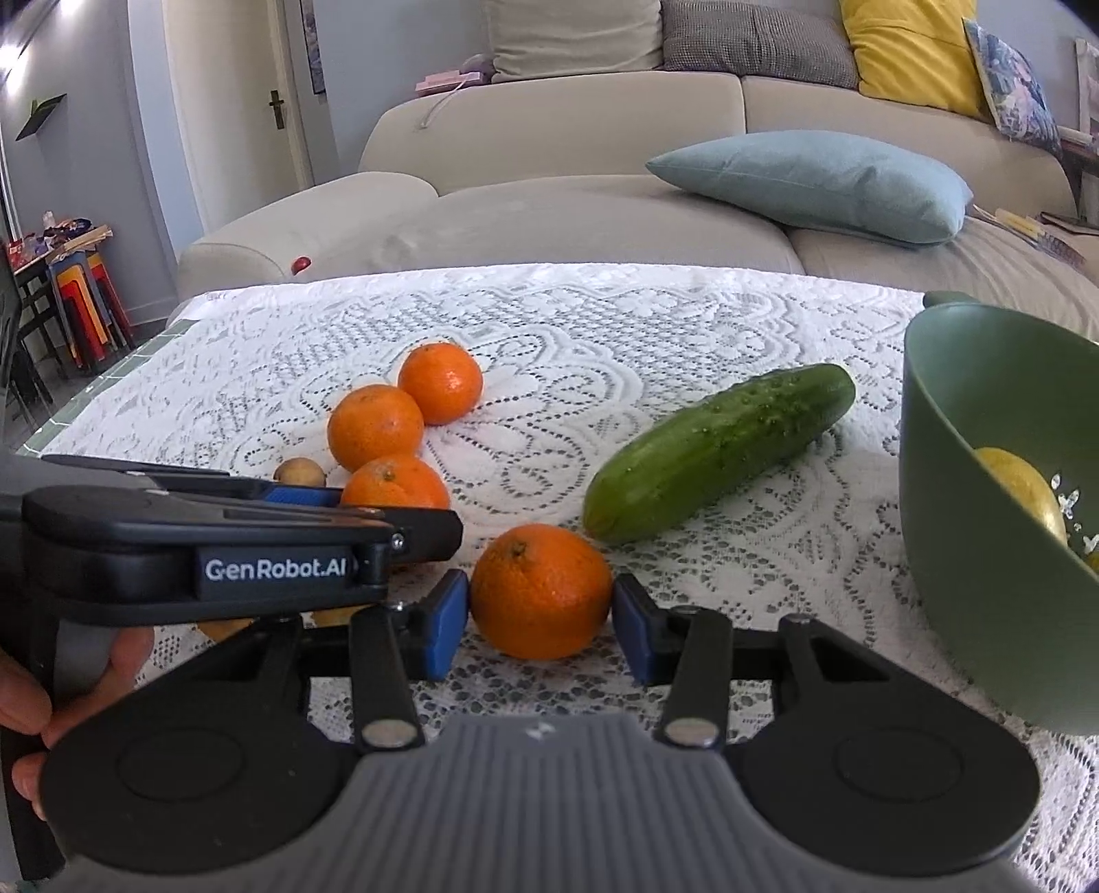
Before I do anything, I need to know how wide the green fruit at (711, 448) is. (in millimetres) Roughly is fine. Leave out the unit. 37
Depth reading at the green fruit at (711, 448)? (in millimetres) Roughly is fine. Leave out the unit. 185
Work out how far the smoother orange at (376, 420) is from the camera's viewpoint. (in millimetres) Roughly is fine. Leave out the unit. 226
